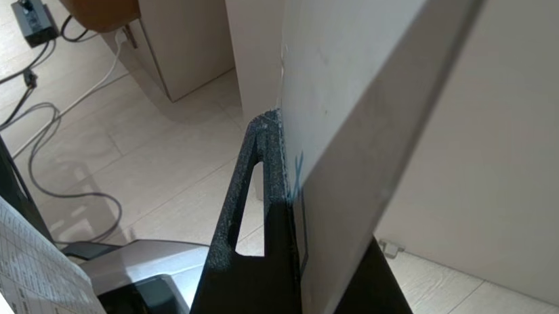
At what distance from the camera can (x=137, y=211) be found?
1.088m

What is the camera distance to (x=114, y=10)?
3.269ft

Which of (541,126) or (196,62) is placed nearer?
(541,126)

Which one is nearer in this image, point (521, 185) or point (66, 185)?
point (521, 185)

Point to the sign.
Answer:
(347, 107)

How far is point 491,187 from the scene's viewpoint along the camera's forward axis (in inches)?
26.88

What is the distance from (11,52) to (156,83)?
57.0 cm

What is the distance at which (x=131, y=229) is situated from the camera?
106.4 cm

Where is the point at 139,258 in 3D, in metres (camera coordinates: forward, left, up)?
(0.731, 0.239, -0.171)

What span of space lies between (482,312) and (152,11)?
97.8 cm

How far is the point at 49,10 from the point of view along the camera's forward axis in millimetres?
1507

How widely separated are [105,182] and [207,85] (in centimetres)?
40.5

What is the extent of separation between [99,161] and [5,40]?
0.685 m

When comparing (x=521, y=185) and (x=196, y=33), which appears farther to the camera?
(x=196, y=33)

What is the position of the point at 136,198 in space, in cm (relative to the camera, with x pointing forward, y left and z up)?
(110.7, 37.2, -10.6)

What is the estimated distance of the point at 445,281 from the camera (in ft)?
3.141

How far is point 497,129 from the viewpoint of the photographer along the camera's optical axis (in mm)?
577

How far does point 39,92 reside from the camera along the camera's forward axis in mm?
1317
